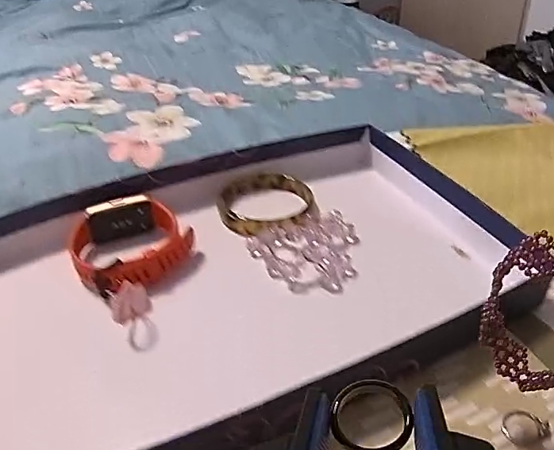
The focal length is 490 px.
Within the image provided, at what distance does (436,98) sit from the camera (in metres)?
0.748

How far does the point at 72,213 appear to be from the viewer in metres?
0.287

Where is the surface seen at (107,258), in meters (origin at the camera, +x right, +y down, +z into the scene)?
(-0.102, 0.018, 0.280)

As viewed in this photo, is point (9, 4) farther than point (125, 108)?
Yes

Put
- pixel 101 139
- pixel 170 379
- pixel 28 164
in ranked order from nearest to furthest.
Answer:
pixel 170 379 < pixel 28 164 < pixel 101 139

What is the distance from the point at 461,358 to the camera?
215 mm

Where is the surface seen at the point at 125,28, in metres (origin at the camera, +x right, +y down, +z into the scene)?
(-0.421, -0.522, 1.193)

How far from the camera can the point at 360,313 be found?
24.1cm

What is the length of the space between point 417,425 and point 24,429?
6.91 inches

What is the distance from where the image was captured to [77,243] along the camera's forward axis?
26.9 cm

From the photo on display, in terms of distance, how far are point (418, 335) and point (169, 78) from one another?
0.743 m

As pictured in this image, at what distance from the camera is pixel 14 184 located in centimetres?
46.3

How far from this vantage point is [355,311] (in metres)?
0.242

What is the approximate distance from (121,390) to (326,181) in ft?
0.680

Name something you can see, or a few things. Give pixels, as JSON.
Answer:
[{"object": "orange watch", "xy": [131, 248]}, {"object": "gold bangle", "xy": [266, 202]}, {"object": "black ring", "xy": [371, 421]}, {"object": "clear crystal bracelet", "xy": [303, 259]}, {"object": "purple beaded bracelet", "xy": [516, 313]}, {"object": "silver ring", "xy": [524, 426]}]

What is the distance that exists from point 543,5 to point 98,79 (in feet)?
5.802

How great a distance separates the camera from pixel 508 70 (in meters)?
1.597

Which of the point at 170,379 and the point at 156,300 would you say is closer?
the point at 170,379
